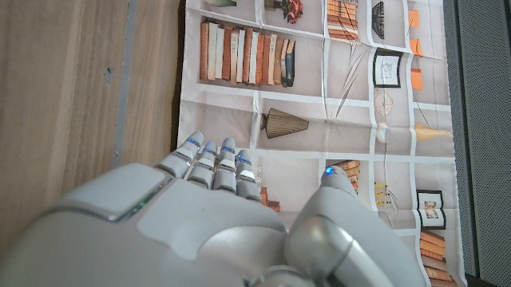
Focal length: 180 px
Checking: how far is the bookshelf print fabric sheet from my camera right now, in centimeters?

Approximately 53.2 centimeters.

